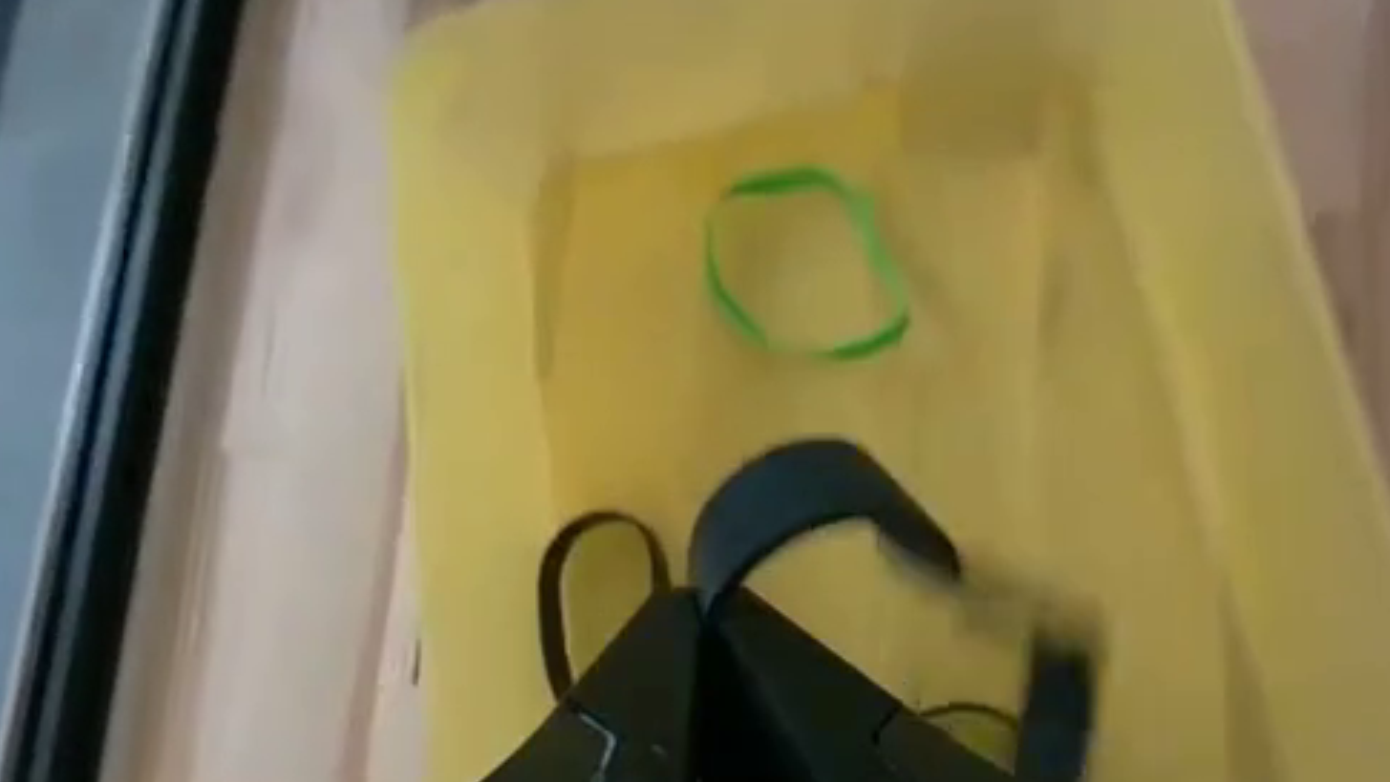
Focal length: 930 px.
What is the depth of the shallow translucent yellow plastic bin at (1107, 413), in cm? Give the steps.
Real span ≈ 22.9 cm
Opposite edges: (411, 385), (1345, 385)
Span in pixels = 1345 - 411 = 934 px
Distance = focal length · real span / span in pixels = 930 · 22.9 / 934 = 22.8 cm
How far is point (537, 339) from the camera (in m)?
0.283
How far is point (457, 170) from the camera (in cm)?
26.2
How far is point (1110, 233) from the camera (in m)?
0.244
